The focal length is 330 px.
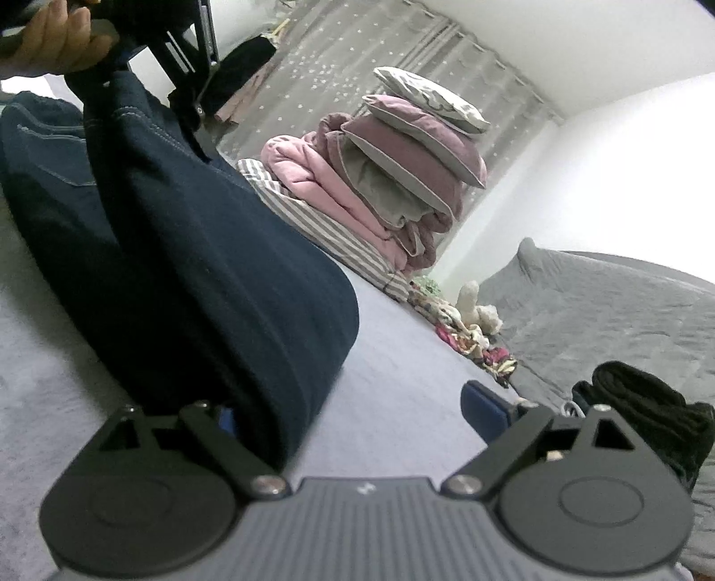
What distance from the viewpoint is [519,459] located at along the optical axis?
0.062m

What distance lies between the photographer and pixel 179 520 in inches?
1.64

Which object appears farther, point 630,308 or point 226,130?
point 226,130

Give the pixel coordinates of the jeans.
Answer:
(201, 267)

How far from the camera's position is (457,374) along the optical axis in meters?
0.660

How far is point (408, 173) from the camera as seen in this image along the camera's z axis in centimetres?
87.1

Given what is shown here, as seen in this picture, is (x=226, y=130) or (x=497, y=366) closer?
(x=497, y=366)

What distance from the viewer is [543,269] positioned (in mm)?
1406

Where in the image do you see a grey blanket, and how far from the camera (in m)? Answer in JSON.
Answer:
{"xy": [603, 313], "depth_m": 0.890}

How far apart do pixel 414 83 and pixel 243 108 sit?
80.51 inches

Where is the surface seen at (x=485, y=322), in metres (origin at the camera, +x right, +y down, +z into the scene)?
(0.462, 0.063, 1.217)

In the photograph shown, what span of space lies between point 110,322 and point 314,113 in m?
2.708

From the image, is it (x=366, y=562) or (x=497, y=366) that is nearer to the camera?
(x=366, y=562)

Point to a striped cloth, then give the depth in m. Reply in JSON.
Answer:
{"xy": [322, 228], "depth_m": 0.891}

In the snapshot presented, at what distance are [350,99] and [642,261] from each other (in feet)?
7.728

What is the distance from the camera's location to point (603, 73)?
5.096 ft

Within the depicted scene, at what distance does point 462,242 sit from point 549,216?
0.933m

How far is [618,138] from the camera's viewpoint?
1507 millimetres

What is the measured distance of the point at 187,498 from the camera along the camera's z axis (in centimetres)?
4.7

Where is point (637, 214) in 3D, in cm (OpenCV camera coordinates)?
(126.5, -42.7, 111.8)

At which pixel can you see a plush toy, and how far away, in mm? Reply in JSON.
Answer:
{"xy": [473, 304], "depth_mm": 1180}
